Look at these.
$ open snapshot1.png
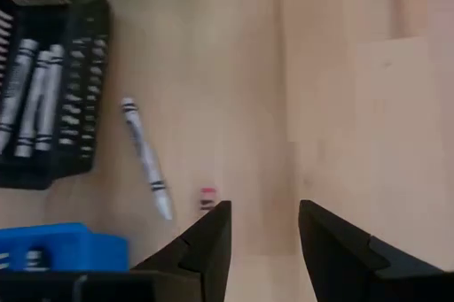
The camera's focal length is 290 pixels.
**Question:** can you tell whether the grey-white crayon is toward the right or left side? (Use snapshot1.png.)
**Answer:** Left.

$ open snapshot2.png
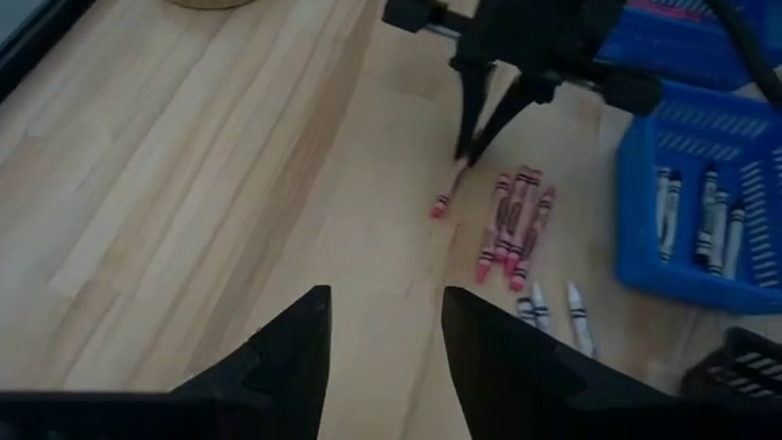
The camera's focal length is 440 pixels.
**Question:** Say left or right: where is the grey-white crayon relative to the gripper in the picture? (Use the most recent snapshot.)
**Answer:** Right.

